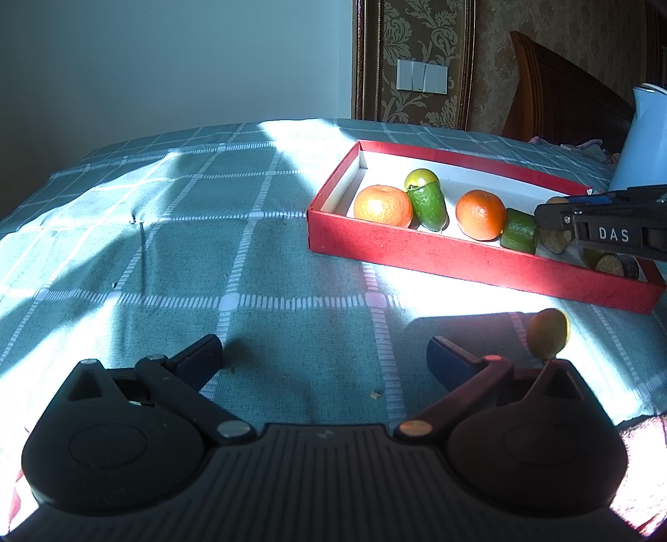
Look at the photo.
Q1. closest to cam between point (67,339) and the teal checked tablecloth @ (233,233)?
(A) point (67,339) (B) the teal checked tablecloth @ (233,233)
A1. (A)

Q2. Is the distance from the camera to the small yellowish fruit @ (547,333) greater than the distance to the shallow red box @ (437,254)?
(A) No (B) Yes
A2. (A)

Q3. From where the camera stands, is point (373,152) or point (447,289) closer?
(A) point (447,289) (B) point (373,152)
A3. (A)

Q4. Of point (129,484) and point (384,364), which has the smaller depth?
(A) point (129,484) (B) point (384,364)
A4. (A)

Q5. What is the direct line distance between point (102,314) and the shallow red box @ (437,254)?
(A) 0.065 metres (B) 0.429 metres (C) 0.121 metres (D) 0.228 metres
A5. (D)

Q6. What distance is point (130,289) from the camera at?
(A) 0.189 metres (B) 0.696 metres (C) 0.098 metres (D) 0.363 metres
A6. (A)

